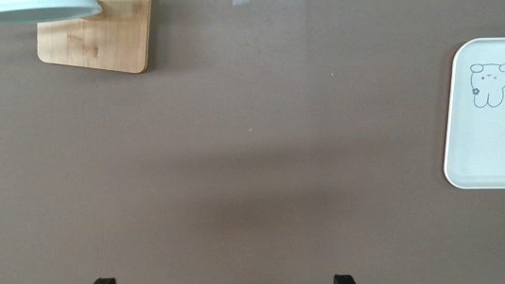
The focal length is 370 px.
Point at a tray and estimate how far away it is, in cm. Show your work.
Location: (498, 122)
Edges: (497, 38), (497, 187)
Apparent size = 187 - 38 = 149 px
Physical size: about 22.1 cm
Distance from the camera = focal length * physical size / apparent size = 370 * 22.1 / 149 = 54.9 cm
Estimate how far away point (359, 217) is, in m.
0.575
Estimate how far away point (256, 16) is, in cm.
52.2
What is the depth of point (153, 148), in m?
0.567
